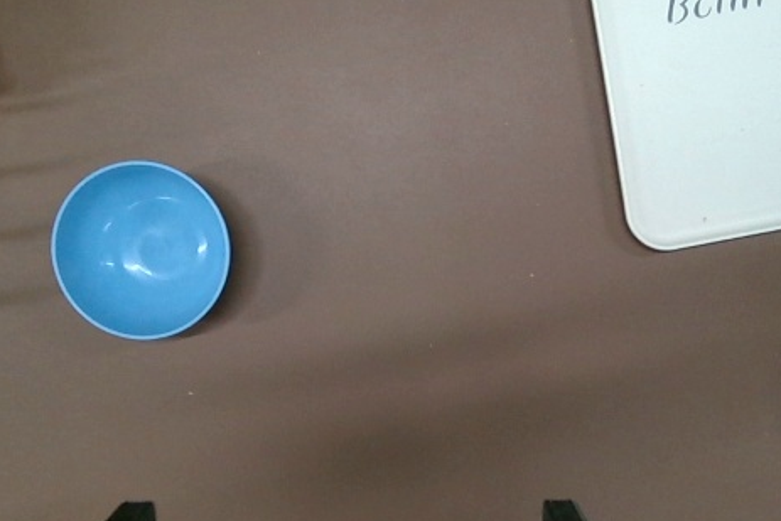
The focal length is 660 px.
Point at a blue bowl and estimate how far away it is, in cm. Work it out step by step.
Pixel: (139, 238)
Opposite edges: (76, 186), (205, 315)
Size in the image = √((205 − 76)² + (315 − 186)²) = 182 px
Real size ≈ 13.4 cm
Distance from the camera = focal length × real size ÷ size in the image = 660 × 13.4 ÷ 182 = 48.6 cm
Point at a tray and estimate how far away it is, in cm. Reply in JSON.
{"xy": [761, 19], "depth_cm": 51.8}
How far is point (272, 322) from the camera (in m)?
0.54
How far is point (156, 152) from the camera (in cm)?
53.0
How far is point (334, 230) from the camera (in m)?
0.53
